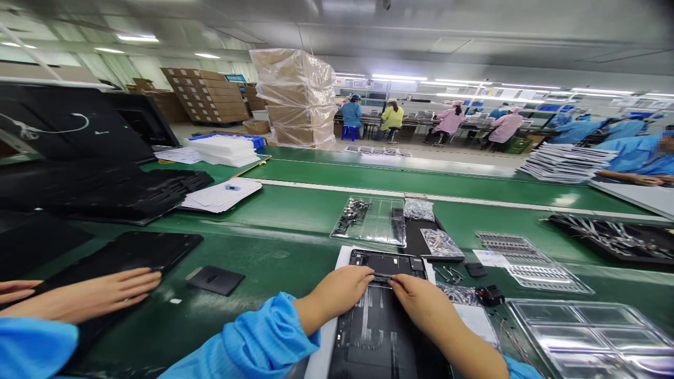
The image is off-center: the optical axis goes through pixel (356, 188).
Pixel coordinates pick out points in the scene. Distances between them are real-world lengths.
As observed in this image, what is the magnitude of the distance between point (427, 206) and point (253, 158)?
0.97m

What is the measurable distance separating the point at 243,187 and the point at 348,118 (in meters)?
3.64

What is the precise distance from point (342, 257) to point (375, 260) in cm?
7.7

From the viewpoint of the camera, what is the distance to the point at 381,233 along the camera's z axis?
0.51m

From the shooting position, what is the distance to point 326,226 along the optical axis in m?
0.55

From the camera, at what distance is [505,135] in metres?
3.84

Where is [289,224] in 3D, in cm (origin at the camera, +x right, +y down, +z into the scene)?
(-22.2, 16.1, 54.5)

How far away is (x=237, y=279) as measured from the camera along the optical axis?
1.209 feet

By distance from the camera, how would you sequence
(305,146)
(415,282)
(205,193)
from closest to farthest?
1. (415,282)
2. (205,193)
3. (305,146)

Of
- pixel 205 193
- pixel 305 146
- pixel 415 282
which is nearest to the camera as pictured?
pixel 415 282

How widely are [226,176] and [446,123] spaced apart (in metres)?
4.51

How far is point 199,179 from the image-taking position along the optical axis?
664 mm

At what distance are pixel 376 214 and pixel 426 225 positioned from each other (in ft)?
0.57

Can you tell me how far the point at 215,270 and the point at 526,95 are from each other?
5.37 m

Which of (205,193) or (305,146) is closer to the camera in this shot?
(205,193)

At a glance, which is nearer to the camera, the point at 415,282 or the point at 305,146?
the point at 415,282

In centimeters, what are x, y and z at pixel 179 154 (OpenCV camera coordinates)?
(-105.5, -26.3, 97.3)

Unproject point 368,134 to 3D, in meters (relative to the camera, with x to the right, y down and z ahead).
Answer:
(0.374, -2.063, 4.757)

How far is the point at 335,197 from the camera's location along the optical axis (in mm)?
706

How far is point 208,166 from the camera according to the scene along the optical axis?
2.790 ft

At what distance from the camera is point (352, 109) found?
3.38 metres

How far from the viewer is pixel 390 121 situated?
3.71 metres
